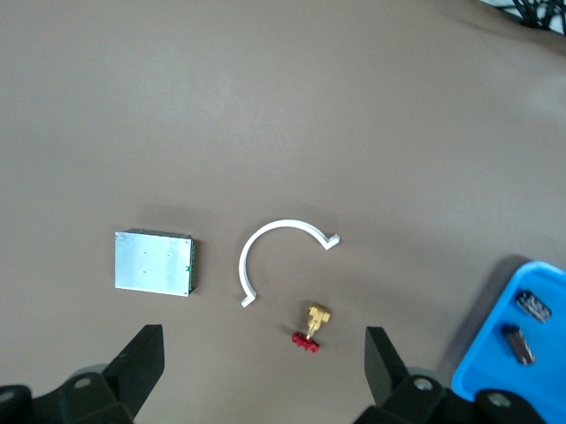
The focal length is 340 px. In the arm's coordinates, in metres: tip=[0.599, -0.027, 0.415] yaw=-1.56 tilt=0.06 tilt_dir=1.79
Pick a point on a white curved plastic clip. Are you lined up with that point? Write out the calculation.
White curved plastic clip: at (331, 242)
Going straight down, the gripper lands at: (295, 227)
Gap right in the image ≈ 0.058 m
Gap up in the image ≈ -0.023 m
Image right, in the arm's axes = (cos(yaw), sin(yaw)) = (cos(-1.56), sin(-1.56)) = (0.011, -1.000)
Image up, in the arm's axes = (-sin(yaw), cos(yaw)) = (1.000, 0.011)
Move = gap right × image right + gap up × image up = 0.058 × (0.011, -1.000) + (-0.023) × (1.000, 0.011) = (-0.022, -0.058) m
New position = tip + move = (0.599, -0.027) + (-0.022, -0.058) = (0.577, -0.085) m
Distance to move = √((-0.022)² + (-0.058)²) = 0.062 m
Lined up (within 0.02 m)? 0.062 ≥ 0.02, so no
